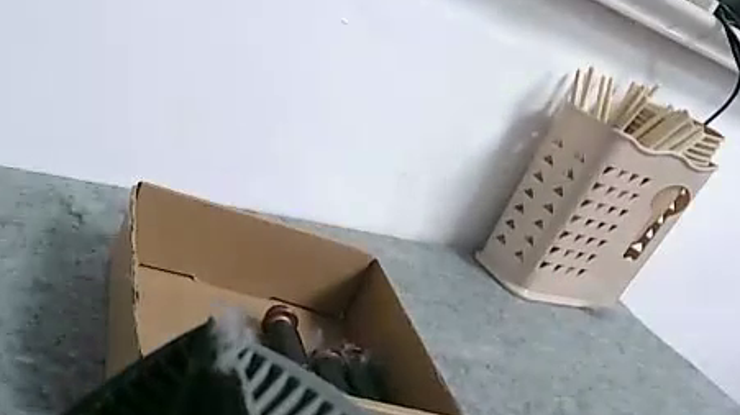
1. How wide is the slatted wooden holder, so I know how far to open the claw, in millimetres?
138
2. distance the slatted wooden holder located at column 591, row 204 and the box located at column 156, row 304
Give it in millimetres.
386
3. Ranking the slatted wooden holder and the box by distance from the camera, which comes out farther?
slatted wooden holder
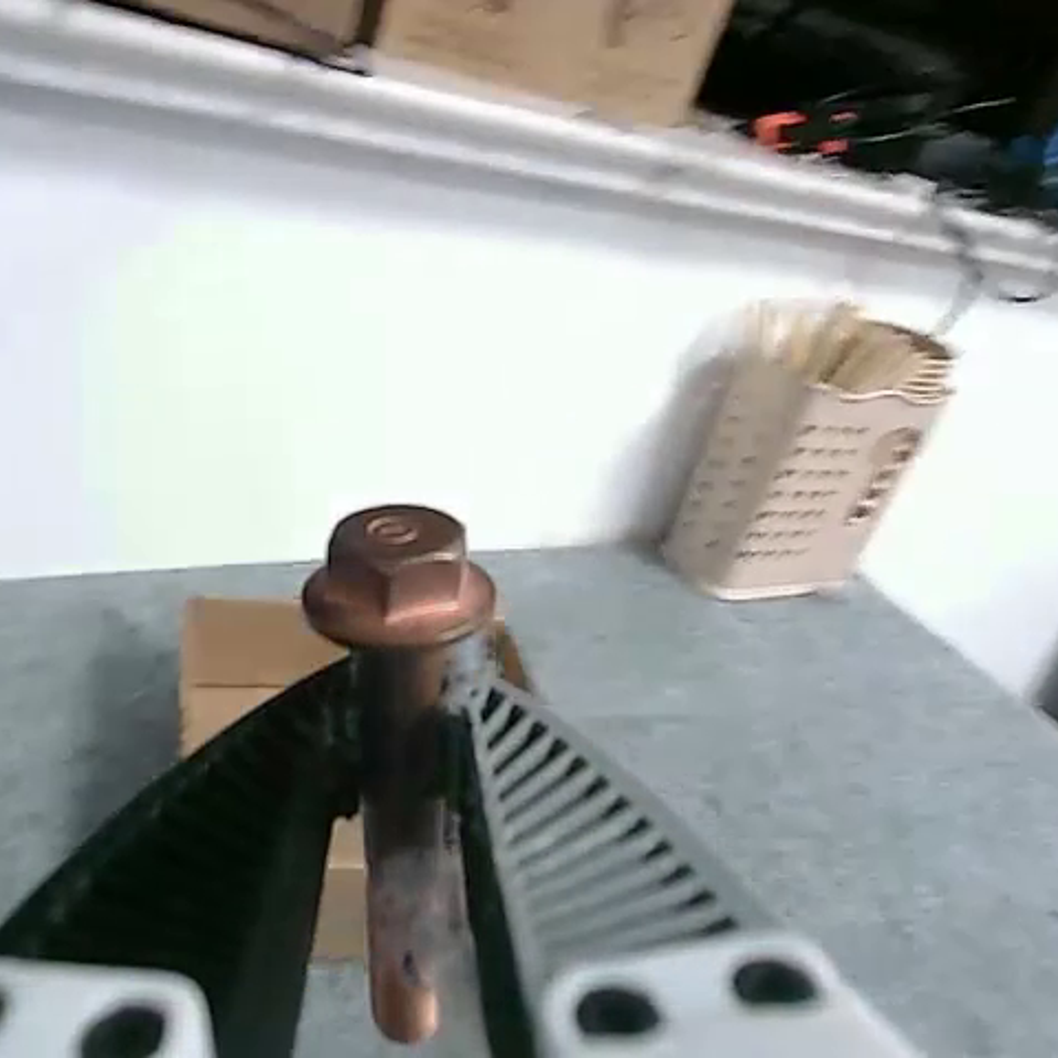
4. distance the bolt located at column 400, row 774 and the beige basket-like holder located at column 803, row 457
Give it in millimetres.
570
5. Ranking the bolt and the beige basket-like holder by distance from the camera, which comes out farther?
beige basket-like holder
